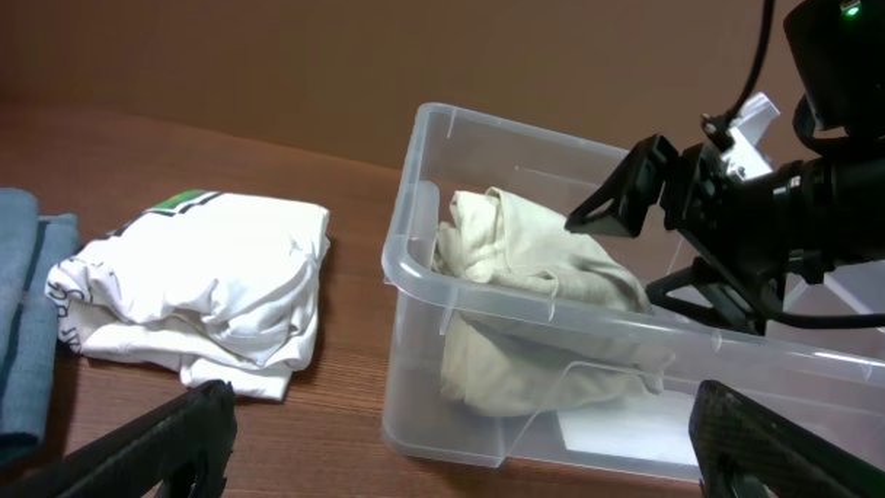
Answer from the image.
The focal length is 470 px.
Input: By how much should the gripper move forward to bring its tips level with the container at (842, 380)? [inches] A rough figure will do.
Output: Depth-wise, along the approach, the container at (842, 380) lies in front of the fingers by 4 in.
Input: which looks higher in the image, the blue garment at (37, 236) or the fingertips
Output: The blue garment at (37, 236) is higher in the image.
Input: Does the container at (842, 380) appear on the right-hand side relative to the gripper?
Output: yes
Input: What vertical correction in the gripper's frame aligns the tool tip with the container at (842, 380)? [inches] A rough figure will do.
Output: For the arm to point straight at the container at (842, 380), its up/down shift in the tool frame is 4 in down.
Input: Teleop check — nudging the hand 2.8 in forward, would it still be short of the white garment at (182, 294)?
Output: yes
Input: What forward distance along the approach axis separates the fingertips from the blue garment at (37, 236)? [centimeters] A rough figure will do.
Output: Counting only the direction the gripper points, the blue garment at (37, 236) is ahead of the jaw tips by 20 cm.
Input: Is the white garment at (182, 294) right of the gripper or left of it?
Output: To line up with the white garment at (182, 294), the gripper must shift left.
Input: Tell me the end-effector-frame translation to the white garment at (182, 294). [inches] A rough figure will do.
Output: In the end effector's own frame, reaching the white garment at (182, 294) takes a move of 7 in left, 3 in down and 6 in forward.
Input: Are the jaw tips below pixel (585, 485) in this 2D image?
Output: No.
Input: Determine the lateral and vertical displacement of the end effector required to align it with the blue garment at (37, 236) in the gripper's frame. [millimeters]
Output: The sideways and vertical offset from the gripper's axis to the blue garment at (37, 236) is 281 mm left and 62 mm down.
